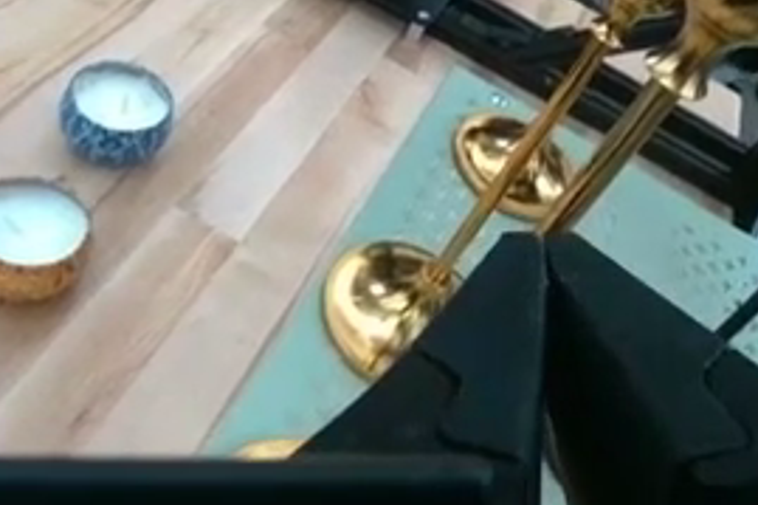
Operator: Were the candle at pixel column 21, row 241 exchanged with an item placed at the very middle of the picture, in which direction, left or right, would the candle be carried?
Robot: Right.
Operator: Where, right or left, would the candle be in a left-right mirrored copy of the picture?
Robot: Right.
